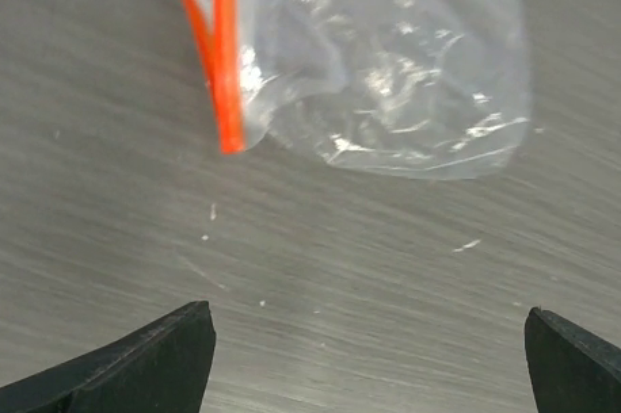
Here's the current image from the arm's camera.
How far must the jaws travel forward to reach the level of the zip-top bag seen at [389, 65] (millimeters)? About 282 mm.
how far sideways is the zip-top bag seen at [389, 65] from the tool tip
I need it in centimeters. Just about 1.2 cm to the right.
